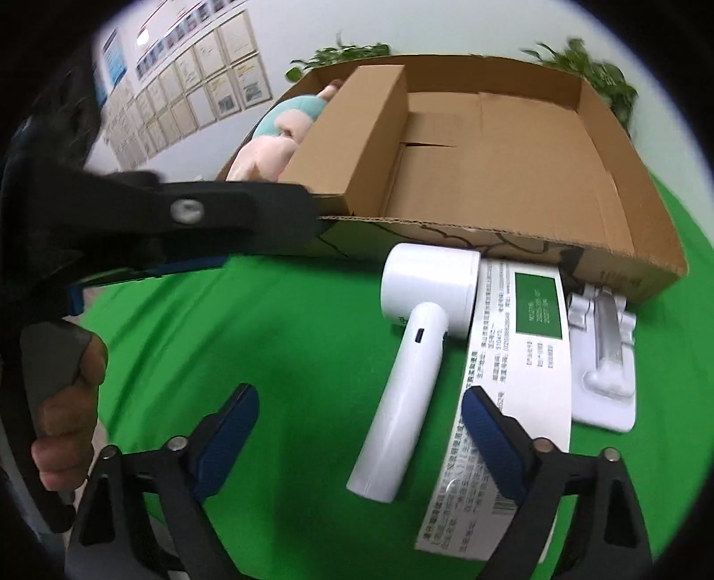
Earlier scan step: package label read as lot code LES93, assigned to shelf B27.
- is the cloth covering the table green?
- Yes, the table cloth is green.
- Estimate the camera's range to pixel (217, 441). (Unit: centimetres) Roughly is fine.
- Close to 7 centimetres.
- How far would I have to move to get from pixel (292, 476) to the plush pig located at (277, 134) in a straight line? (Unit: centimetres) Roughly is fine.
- I get 34 centimetres.
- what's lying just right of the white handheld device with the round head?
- A white box with printed text is just to its right.
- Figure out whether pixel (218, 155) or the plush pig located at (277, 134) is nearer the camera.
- The plush pig located at (277, 134) is closer to the camera.
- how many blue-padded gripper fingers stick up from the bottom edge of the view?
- Two fingers
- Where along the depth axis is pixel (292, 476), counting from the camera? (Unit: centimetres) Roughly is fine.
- Roughly 16 centimetres from the viewpoint.
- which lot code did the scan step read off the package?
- The scan read lot code LES93.
